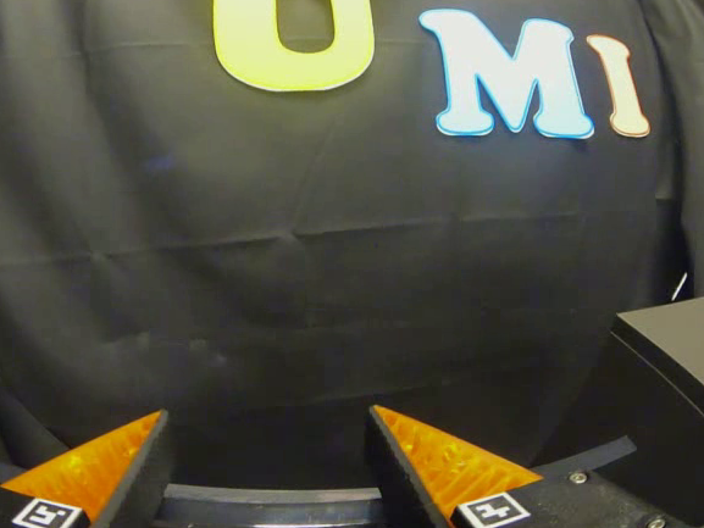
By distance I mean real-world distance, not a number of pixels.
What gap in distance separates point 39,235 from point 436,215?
678 millimetres

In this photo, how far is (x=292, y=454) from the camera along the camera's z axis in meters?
0.739

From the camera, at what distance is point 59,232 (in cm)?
50.7

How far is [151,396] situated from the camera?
0.620 meters

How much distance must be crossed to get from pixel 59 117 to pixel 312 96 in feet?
1.382

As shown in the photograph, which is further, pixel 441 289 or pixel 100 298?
pixel 441 289

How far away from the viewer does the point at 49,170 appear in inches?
18.77

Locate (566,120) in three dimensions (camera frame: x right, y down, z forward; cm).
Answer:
(47.5, -33.8, 71.3)

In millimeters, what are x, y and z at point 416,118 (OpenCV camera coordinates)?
(123, -288, 656)

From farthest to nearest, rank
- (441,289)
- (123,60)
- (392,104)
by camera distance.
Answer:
(441,289) → (392,104) → (123,60)

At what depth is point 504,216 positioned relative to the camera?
0.733 meters

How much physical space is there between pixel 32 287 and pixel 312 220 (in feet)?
1.614

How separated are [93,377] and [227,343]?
0.846 ft

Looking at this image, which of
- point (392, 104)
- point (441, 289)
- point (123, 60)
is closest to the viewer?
point (123, 60)

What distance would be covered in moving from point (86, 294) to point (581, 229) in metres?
0.979

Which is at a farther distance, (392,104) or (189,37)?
(392,104)

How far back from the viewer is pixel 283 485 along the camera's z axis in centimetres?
75.3

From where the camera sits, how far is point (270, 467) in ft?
2.412

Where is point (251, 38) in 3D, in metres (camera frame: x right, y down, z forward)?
(-0.147, -0.434, 0.553)

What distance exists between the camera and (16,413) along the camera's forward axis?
0.489m

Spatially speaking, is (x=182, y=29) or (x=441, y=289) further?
(x=441, y=289)

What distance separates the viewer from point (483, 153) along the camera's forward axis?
695mm

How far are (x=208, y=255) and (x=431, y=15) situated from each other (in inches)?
26.02
